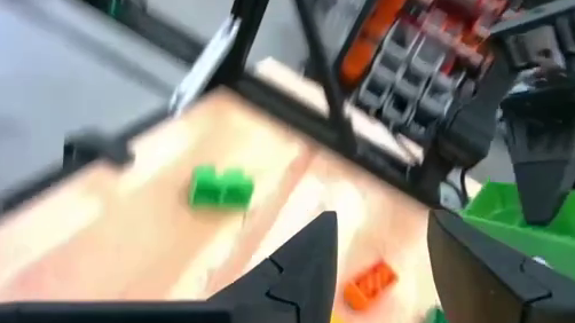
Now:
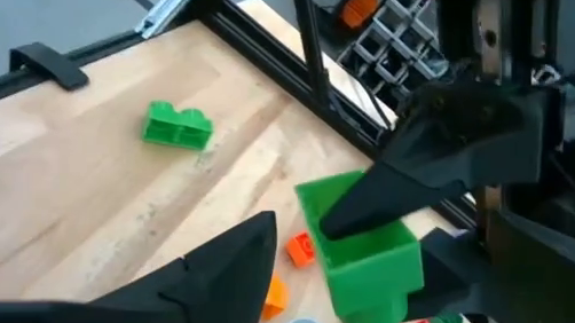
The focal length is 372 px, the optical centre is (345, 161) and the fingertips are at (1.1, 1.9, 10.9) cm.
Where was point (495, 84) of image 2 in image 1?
[563, 76]
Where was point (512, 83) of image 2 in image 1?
[572, 72]
